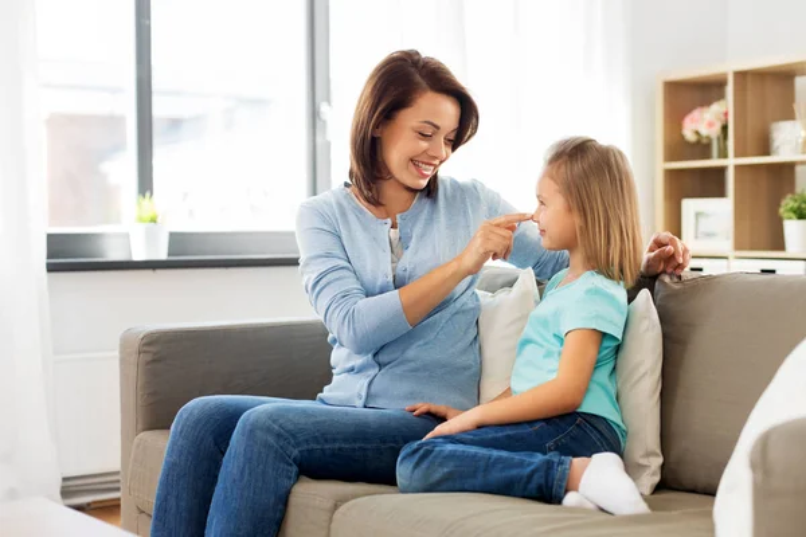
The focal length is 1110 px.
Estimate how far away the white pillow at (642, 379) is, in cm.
185.6
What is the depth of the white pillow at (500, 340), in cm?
211.1
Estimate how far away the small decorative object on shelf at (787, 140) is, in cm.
402.7
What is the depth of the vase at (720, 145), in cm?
430.7
